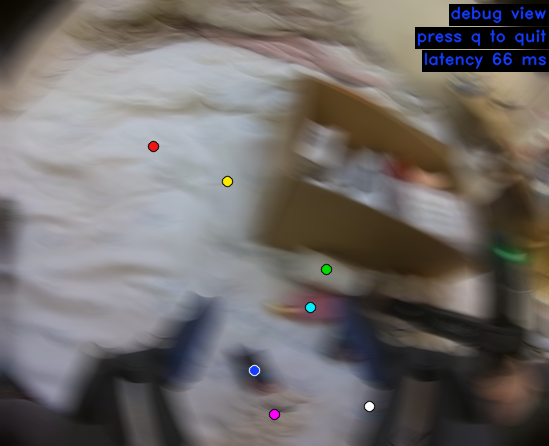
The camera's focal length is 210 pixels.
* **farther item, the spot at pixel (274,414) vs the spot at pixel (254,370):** the spot at pixel (254,370)
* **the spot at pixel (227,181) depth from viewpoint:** 0.210 m
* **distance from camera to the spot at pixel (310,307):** 0.179 m
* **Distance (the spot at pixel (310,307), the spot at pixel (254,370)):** 0.073 m
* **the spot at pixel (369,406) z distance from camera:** 0.154 m
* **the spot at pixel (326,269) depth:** 0.180 m
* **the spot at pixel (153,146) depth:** 0.216 m
